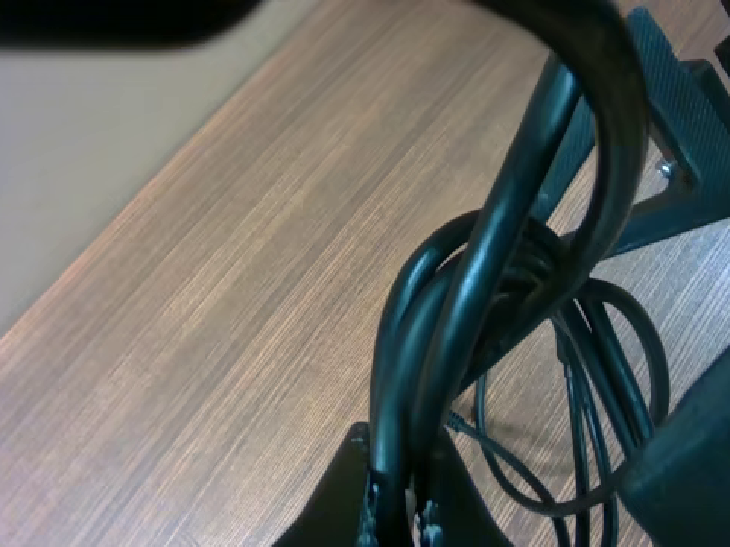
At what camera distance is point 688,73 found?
126 millimetres

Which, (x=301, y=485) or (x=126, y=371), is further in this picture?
(x=126, y=371)

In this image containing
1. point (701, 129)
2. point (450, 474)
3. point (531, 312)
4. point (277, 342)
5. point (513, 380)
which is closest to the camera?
point (450, 474)

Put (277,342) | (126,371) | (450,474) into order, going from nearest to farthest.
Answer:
1. (450,474)
2. (277,342)
3. (126,371)

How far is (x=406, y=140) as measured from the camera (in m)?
0.43

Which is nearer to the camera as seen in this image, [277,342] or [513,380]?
[513,380]

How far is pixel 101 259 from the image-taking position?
1.581 feet

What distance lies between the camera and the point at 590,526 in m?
0.26

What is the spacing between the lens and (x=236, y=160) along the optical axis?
1.601 ft

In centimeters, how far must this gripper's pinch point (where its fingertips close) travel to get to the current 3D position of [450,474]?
2.6

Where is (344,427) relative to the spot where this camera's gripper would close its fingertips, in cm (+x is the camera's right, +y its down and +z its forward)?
(-1.9, 6.7, 23.1)

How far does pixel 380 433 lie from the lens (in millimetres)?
83

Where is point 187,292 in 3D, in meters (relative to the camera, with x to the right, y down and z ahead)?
(-0.148, 0.016, 0.427)

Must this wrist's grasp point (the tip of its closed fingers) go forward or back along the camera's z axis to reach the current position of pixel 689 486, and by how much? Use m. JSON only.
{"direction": "back", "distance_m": 0.038}

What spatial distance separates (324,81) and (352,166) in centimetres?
12.6

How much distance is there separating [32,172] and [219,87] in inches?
7.70

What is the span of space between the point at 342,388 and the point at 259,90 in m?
0.35

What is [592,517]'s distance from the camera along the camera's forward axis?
257 mm

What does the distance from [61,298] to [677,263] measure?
1.678 feet

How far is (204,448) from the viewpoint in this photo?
352mm

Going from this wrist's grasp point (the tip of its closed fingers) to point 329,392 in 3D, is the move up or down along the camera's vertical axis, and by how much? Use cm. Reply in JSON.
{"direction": "down", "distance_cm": 4.8}

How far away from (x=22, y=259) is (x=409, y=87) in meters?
0.39

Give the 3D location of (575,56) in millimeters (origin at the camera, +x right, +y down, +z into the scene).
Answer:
(28, -29, 63)

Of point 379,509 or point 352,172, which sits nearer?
point 379,509

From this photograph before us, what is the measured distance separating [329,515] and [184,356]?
1.194 feet

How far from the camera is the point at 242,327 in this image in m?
0.39

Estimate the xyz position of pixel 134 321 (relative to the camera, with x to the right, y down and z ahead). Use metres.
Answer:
(-0.194, 0.041, 0.431)
